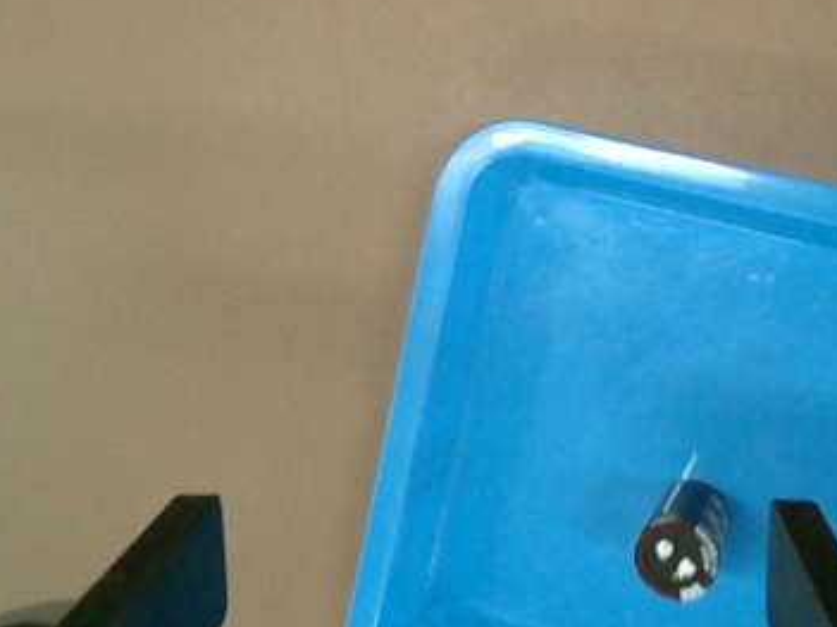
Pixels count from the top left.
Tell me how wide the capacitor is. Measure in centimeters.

2.7 cm

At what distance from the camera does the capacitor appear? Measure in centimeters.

32.7 cm

